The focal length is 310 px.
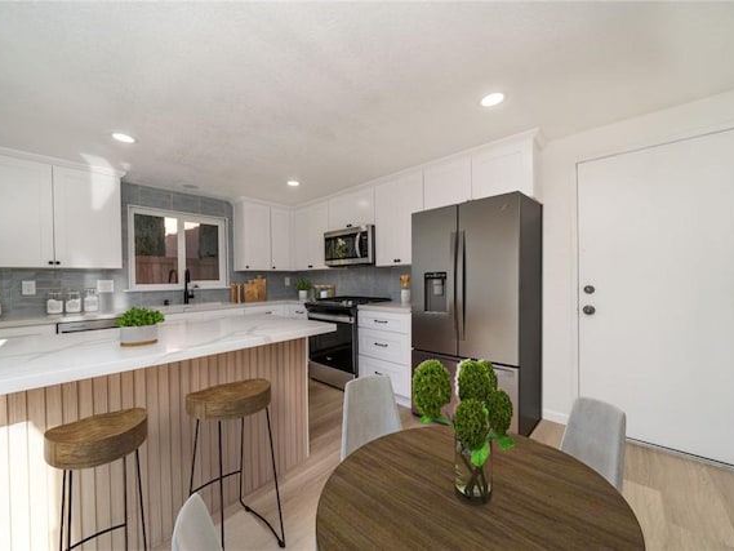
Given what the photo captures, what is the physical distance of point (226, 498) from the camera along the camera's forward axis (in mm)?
1715

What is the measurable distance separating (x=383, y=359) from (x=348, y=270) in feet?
5.30

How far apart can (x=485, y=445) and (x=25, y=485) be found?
1.76 metres

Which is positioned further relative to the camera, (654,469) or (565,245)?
(565,245)

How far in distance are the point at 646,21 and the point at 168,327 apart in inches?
119

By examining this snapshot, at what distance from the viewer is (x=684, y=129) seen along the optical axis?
7.01ft

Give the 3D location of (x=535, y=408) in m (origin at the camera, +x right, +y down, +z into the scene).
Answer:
(1.40, 1.11, 2.61)

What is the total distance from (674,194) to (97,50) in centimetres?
351

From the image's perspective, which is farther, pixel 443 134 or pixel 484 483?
pixel 443 134

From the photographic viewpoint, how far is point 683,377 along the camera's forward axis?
7.05ft

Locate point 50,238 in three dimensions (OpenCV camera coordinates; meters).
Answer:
(-2.90, -0.34, 2.75)

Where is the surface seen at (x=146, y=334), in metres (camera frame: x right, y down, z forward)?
(-1.05, 0.28, 1.44)

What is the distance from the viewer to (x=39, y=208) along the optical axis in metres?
2.68

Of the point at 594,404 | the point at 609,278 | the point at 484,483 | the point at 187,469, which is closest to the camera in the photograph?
the point at 484,483

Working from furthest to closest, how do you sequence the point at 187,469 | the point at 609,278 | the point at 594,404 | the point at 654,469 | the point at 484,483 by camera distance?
1. the point at 609,278
2. the point at 654,469
3. the point at 187,469
4. the point at 594,404
5. the point at 484,483

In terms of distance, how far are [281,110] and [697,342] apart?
10.3 feet

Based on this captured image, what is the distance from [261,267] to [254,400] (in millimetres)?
3172

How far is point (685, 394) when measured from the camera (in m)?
2.14

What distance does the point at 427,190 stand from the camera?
123 inches

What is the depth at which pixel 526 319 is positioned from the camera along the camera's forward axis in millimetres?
2392

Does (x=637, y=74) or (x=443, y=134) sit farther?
(x=443, y=134)

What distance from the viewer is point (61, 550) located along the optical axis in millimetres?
1110

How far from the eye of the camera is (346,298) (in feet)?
13.4
